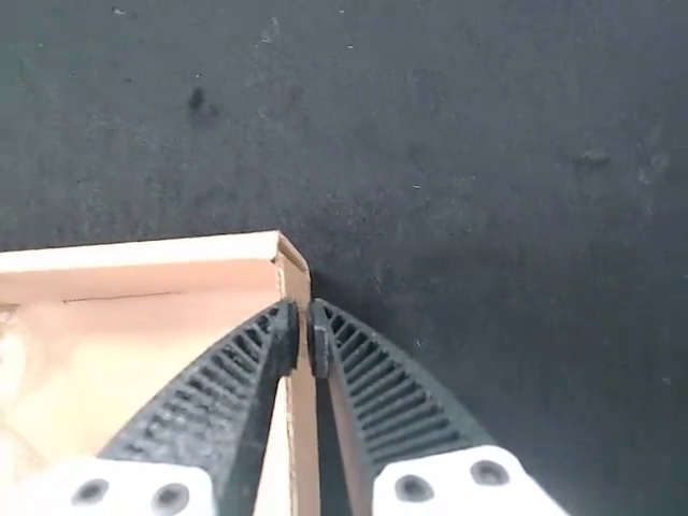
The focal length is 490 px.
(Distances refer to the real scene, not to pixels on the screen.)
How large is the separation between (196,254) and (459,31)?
152 millimetres

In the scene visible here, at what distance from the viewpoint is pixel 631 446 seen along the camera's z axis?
16.2 centimetres

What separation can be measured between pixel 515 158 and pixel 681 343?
3.44 inches

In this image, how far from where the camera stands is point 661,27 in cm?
19.9

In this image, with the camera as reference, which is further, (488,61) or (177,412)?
(488,61)

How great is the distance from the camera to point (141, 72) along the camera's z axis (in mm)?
235

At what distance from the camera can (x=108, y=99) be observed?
0.768 ft

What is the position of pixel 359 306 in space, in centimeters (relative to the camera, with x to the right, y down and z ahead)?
(0.9, 2.1, 18.9)

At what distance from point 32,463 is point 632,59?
0.29 m

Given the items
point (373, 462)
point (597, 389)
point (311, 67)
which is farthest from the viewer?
point (311, 67)

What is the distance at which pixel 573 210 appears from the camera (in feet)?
0.61

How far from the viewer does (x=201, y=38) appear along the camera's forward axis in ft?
0.77

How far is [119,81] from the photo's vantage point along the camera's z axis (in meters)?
0.24

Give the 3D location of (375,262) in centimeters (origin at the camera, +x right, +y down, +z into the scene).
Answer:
(1.5, 0.4, 19.2)

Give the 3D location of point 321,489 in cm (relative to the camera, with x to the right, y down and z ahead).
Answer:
(-0.5, 8.0, 16.6)

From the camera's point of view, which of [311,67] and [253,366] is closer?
[253,366]

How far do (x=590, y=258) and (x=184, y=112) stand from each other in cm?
18.2

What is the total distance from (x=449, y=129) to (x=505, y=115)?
0.075 ft

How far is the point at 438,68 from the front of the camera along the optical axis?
210 millimetres

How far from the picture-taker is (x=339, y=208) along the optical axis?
0.20 metres

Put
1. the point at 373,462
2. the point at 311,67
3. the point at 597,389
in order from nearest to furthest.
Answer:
1. the point at 373,462
2. the point at 597,389
3. the point at 311,67

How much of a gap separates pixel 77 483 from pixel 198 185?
6.08 inches

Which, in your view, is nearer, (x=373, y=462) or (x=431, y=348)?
(x=373, y=462)
